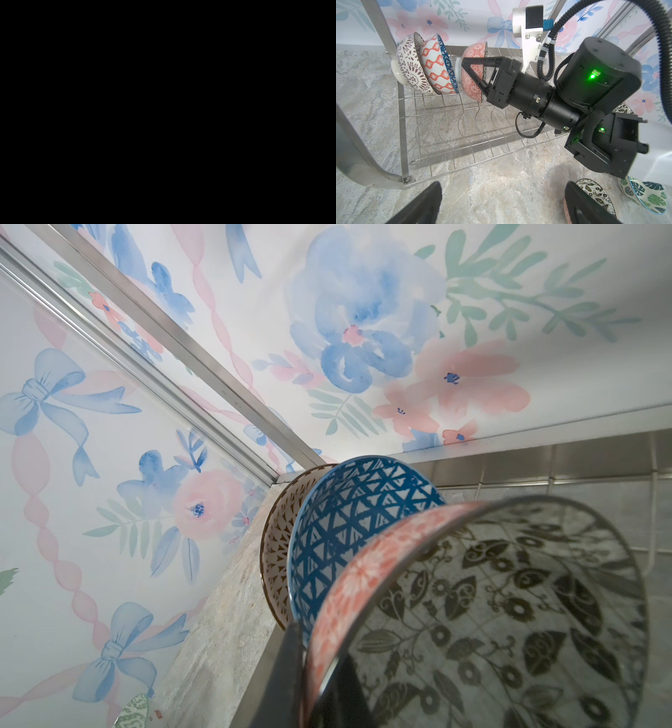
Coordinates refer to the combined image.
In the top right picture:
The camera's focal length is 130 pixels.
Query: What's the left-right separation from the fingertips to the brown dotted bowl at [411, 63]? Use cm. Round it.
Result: Estimate: 15 cm to the left.
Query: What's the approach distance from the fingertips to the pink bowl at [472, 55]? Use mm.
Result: Roughly 189 mm.
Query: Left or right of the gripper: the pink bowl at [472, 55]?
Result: Looks like left.
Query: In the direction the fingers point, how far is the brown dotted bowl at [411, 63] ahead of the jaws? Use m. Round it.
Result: 0.17 m more.
